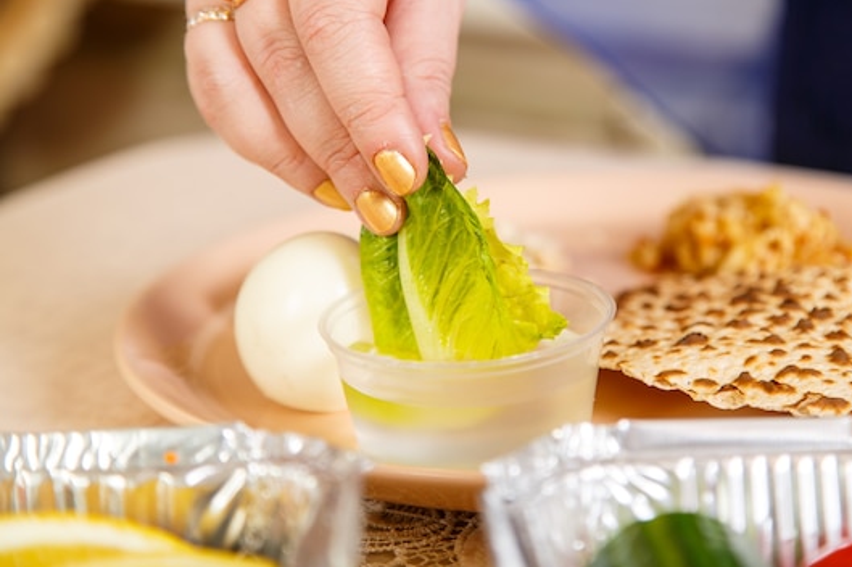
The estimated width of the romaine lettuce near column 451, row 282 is 2 inches.
